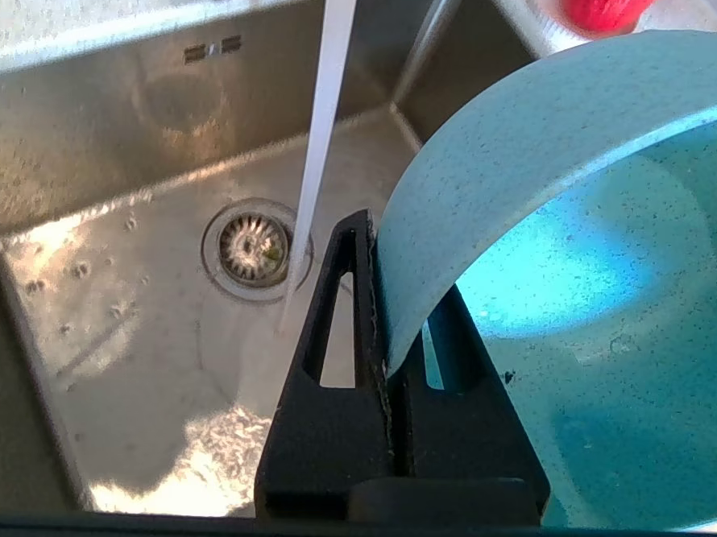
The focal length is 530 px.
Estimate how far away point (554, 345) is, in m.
0.178
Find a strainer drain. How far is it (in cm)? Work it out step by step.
Pixel: (246, 241)
Opposite edges: (239, 297), (252, 198)
Size in pixels = sqrt((252 - 239)^2 + (297 - 198)^2) = 100 px
Real size: about 10.5 cm
Distance from the camera = focal length * real size / size in pixels = 530 * 10.5 / 100 = 55.6 cm
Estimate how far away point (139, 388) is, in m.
0.464
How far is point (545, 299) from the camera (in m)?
0.174
